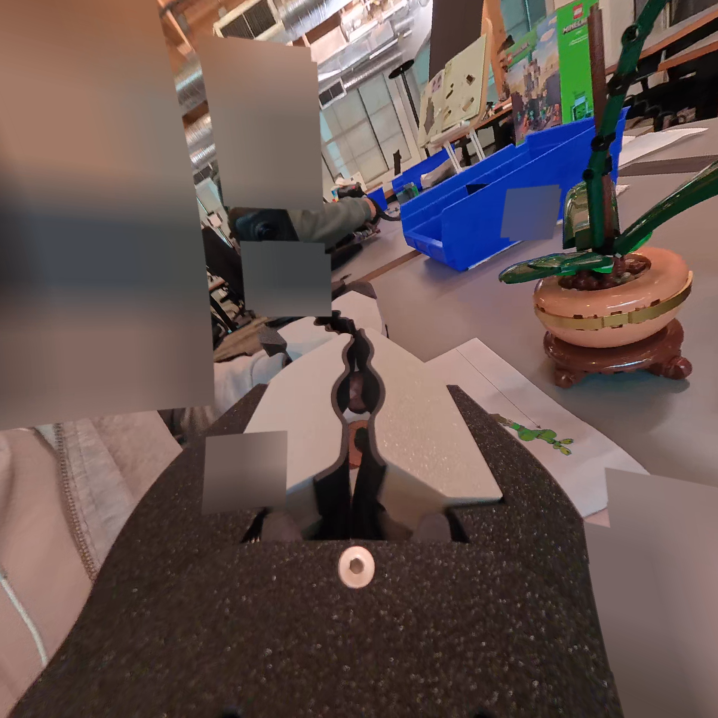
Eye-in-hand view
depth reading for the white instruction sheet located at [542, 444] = 8 inches
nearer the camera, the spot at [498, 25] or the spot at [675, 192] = the spot at [675, 192]
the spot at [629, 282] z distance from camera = 7 inches
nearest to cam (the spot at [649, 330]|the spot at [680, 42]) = the spot at [649, 330]
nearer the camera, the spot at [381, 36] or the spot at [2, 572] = the spot at [2, 572]
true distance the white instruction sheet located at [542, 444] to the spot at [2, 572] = 12 inches
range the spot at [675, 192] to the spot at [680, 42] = 103 inches
